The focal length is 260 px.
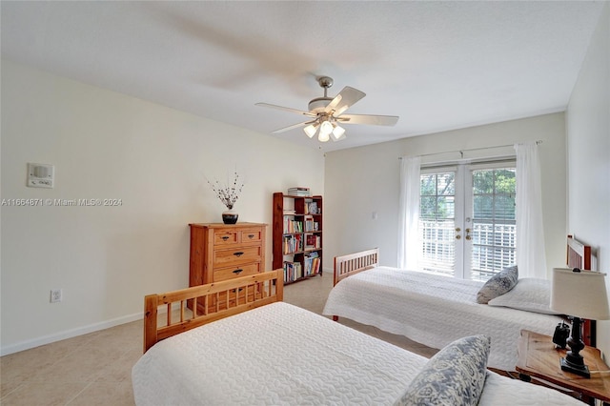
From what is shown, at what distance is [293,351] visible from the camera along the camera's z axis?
1322 mm

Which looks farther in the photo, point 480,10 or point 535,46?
point 535,46

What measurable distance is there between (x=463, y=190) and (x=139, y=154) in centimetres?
416

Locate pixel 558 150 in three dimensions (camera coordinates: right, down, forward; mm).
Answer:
(2899, -606, 2951)

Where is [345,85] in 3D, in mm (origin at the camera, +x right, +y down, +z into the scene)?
(376, -1093, 2393)

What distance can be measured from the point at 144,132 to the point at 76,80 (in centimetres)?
69

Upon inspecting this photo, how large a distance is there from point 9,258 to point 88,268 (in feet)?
1.78

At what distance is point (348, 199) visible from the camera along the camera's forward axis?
4.84m

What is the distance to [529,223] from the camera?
3006 millimetres

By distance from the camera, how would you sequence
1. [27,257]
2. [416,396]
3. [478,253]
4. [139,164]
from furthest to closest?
[478,253]
[139,164]
[27,257]
[416,396]

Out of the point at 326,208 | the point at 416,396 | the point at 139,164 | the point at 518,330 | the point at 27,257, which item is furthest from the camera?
the point at 326,208

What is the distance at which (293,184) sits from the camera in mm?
4621

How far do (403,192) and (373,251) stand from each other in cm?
108

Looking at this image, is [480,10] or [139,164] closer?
[480,10]

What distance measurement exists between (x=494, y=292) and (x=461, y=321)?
37 cm

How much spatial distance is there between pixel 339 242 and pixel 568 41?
387 centimetres

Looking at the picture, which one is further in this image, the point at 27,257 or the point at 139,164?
the point at 139,164

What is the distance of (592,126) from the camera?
5.57 ft

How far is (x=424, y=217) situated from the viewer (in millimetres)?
3961

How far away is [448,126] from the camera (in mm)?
3570

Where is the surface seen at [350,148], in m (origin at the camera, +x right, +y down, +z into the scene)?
(0.85, -1.03, 4.82)

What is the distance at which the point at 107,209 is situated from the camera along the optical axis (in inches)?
105

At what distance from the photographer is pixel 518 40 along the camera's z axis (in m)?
1.74
